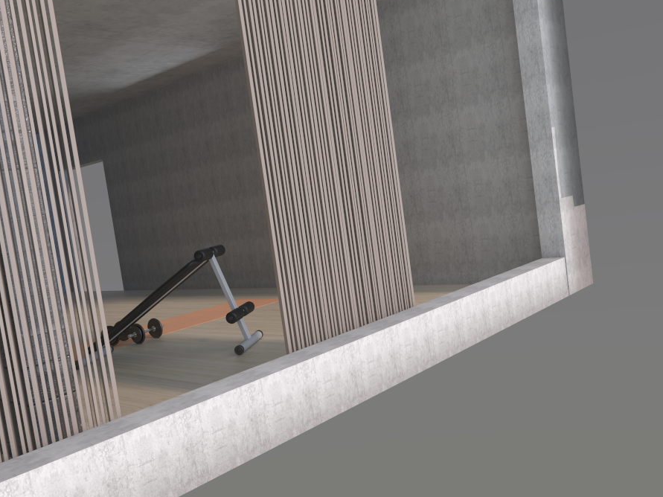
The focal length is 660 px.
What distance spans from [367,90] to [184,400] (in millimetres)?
2085

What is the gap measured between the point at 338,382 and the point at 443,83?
3.76 metres

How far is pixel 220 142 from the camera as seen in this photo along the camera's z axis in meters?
8.22

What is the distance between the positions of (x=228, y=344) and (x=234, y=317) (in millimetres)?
488

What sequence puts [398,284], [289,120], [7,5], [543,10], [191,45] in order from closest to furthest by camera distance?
[7,5]
[289,120]
[398,284]
[543,10]
[191,45]

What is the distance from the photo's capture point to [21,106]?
230cm

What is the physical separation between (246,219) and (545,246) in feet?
12.9

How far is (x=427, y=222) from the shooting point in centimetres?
641

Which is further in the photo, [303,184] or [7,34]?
[303,184]

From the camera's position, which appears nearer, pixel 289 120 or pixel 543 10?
pixel 289 120

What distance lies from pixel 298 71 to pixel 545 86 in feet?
8.45

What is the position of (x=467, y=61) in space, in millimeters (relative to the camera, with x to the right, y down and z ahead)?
(1207, -1659, 5891)

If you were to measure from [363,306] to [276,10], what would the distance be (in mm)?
1615

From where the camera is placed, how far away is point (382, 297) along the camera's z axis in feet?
12.5

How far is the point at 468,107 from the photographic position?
19.5 ft

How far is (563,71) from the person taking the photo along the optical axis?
17.8ft

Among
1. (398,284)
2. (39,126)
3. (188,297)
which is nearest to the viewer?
(39,126)

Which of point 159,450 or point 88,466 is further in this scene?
point 159,450

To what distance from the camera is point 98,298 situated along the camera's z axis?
97.7 inches

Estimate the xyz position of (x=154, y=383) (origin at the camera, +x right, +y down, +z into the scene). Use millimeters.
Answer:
(-1091, 832, 4035)

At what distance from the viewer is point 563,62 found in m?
5.42

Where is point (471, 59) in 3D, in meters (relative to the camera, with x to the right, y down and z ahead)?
(1.23, -1.67, 5.87)

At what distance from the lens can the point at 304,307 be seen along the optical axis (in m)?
3.32
